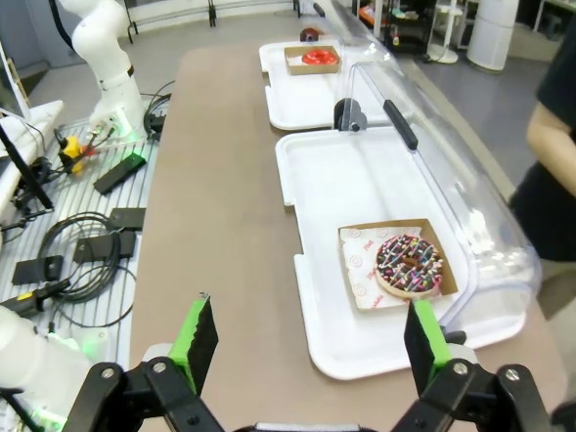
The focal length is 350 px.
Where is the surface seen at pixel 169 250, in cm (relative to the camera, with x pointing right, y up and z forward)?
(-18.4, -5.4, 53.2)

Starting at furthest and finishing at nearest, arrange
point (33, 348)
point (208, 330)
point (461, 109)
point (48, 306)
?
point (461, 109), point (48, 306), point (33, 348), point (208, 330)

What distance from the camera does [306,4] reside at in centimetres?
343.9

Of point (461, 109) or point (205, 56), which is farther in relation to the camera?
point (461, 109)

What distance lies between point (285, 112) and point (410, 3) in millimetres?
2627

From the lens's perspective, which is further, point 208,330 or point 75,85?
point 75,85

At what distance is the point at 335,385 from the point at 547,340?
1.025ft

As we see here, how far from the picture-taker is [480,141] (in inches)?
79.95

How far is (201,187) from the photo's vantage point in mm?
622

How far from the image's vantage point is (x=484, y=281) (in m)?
0.289

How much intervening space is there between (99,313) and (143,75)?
2562mm

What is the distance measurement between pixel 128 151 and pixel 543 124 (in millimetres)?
997

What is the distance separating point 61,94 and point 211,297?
320.6cm

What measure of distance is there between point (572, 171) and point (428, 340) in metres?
0.530

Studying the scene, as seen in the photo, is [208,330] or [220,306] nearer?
[208,330]

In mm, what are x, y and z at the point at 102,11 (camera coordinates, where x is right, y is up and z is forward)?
(-470, 520, 710)

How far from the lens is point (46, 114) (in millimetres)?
1036

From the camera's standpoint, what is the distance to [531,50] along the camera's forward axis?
3156mm

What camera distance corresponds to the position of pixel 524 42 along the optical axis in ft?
10.140

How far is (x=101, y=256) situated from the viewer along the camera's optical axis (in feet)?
2.256

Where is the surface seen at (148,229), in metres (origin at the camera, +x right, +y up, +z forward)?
(-0.233, -0.022, 0.564)

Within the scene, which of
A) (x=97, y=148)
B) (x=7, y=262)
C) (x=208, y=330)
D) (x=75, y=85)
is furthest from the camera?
(x=75, y=85)

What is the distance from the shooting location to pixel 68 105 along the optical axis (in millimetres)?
2500
